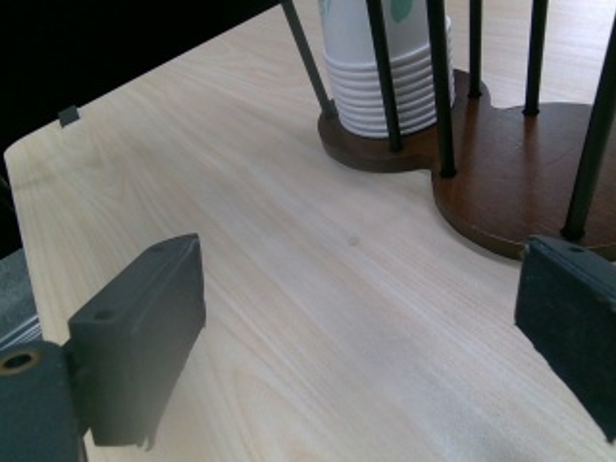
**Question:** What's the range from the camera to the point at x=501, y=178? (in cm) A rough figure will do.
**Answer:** 19

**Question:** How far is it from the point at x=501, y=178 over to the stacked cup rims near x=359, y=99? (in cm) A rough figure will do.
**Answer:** 9

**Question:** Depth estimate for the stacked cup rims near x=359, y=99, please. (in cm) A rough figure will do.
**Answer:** 23

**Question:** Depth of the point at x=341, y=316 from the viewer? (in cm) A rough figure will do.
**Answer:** 18

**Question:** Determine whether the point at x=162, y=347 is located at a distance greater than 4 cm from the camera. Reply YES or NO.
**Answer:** YES.

